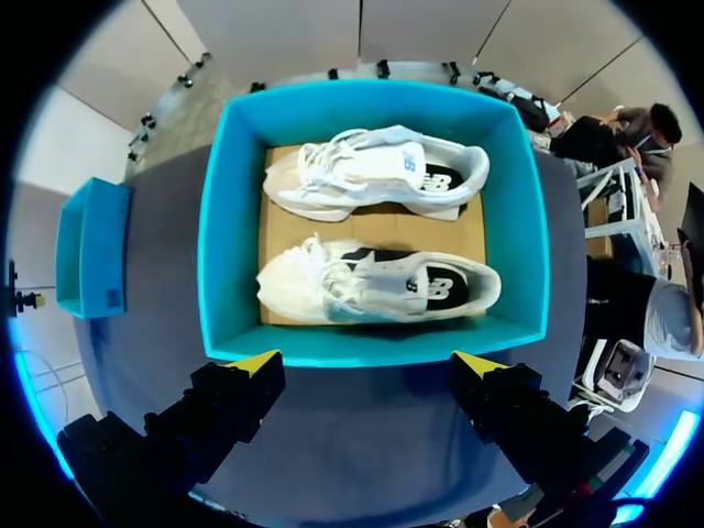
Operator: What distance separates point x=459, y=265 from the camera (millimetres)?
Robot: Close to 258 mm.
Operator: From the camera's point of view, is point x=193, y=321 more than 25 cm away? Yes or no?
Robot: Yes.
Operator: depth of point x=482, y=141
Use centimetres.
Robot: 29.8 cm, roughly.
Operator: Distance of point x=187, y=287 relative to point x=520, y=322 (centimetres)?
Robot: 52.3 cm
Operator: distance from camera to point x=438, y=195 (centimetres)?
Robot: Depth: 24.4 cm.
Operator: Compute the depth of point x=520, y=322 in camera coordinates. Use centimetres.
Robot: 24.4 cm from the camera.
